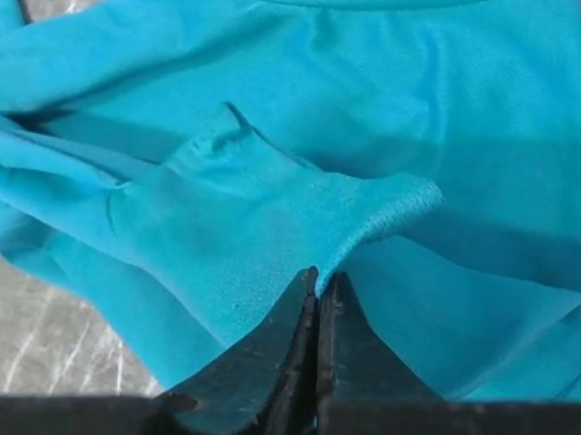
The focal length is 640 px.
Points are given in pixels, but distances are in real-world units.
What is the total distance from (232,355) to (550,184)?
17.0 cm

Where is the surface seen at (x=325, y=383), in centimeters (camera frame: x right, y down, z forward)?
(0.5, 2.1, 8.3)

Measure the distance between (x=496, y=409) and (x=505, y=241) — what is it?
212 millimetres

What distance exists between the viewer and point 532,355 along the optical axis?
221 millimetres

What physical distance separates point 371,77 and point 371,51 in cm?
1.1

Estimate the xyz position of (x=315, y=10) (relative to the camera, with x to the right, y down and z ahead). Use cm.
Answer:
(1.1, -8.7, 26.7)

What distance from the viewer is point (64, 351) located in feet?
1.135

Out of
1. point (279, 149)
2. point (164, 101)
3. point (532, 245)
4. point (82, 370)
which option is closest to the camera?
point (532, 245)

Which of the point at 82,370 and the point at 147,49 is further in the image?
the point at 82,370

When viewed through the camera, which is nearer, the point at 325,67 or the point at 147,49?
the point at 325,67

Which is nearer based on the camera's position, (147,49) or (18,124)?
(147,49)

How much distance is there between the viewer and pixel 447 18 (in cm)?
24.5

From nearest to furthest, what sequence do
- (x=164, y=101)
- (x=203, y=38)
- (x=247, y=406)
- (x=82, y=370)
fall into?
(x=247, y=406)
(x=203, y=38)
(x=164, y=101)
(x=82, y=370)

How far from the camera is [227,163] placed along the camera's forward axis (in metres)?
0.264

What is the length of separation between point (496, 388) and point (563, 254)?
54 millimetres

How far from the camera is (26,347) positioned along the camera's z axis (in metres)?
0.359

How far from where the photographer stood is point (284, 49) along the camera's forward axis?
278 millimetres

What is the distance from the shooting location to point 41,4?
0.354m

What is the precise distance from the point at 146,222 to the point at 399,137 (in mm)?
109

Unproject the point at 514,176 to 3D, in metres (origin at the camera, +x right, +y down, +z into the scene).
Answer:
(0.083, -0.015, 0.232)

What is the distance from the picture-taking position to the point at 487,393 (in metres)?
0.227

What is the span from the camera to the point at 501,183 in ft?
0.767
